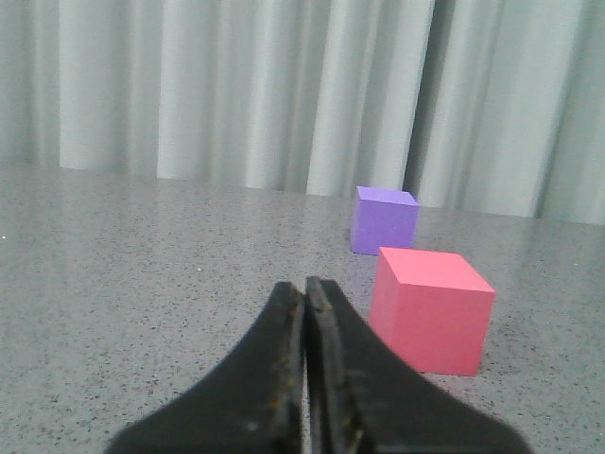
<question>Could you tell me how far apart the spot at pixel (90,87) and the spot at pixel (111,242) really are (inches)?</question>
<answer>13.8 in</answer>
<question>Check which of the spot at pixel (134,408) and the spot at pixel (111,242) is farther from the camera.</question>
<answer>The spot at pixel (111,242)</answer>
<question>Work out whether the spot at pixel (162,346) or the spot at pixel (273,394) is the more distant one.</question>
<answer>The spot at pixel (162,346)</answer>
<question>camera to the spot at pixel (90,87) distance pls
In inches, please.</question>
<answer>27.3 in</answer>
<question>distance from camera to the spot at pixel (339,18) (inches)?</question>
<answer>26.0 in</answer>
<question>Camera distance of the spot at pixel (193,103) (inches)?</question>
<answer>27.8 in</answer>
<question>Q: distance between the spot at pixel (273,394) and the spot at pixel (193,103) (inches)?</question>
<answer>26.9 in</answer>
